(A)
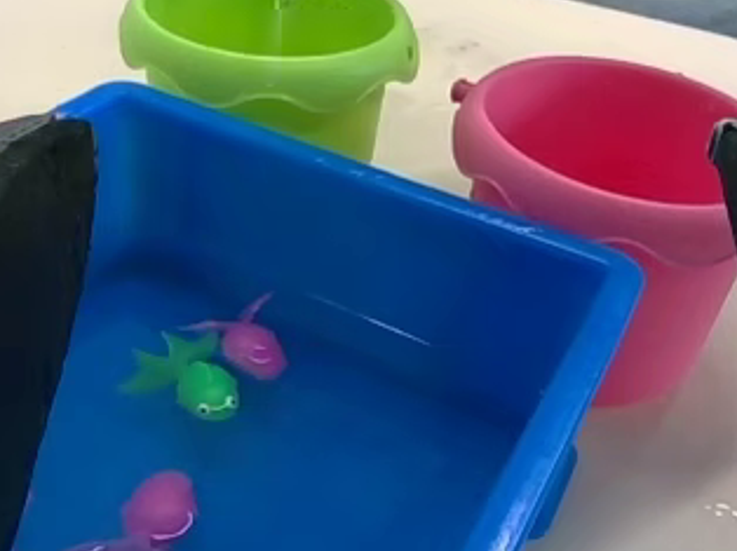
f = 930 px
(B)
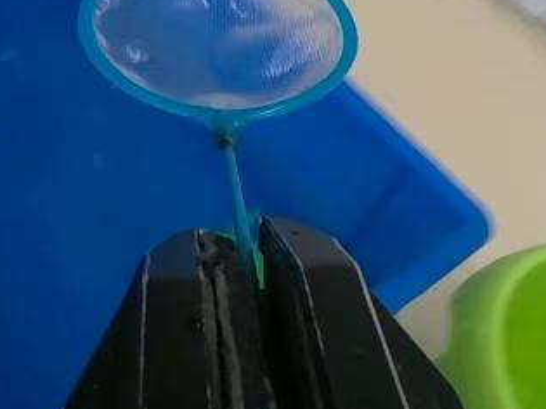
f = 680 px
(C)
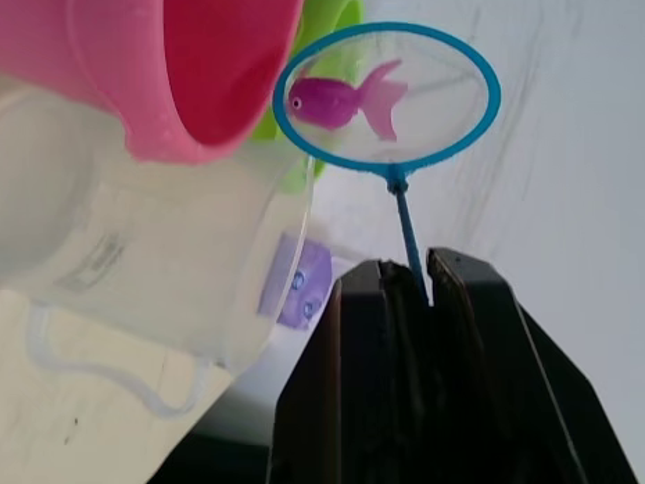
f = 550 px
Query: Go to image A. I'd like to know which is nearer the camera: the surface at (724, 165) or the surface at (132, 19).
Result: Should be the surface at (724, 165).
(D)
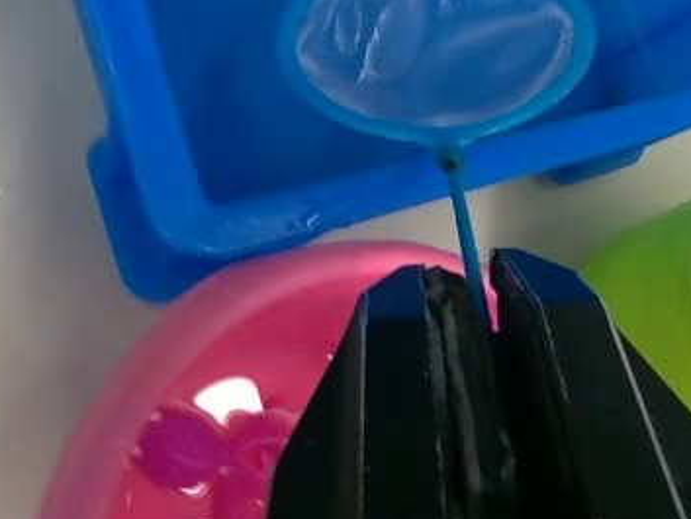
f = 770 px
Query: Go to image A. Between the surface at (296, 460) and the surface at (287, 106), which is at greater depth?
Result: The surface at (287, 106) is the more distant one.
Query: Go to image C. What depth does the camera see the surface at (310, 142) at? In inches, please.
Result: About 7.1 inches.
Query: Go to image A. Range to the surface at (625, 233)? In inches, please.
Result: Roughly 11.0 inches from the viewpoint.
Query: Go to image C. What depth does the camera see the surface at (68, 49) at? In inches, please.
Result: 5.5 inches.
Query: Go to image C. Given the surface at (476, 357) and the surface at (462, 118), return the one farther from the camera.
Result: The surface at (462, 118) is further.
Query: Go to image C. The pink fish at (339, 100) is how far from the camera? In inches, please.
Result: I'd say 7.2 inches.
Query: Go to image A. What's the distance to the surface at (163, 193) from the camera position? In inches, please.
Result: The surface at (163, 193) sits about 12.9 inches away.
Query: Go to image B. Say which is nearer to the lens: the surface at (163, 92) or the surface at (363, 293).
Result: The surface at (363, 293), I think.
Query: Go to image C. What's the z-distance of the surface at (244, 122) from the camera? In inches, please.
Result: Around 8.0 inches.
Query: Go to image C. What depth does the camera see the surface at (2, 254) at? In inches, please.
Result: Approximately 9.6 inches.
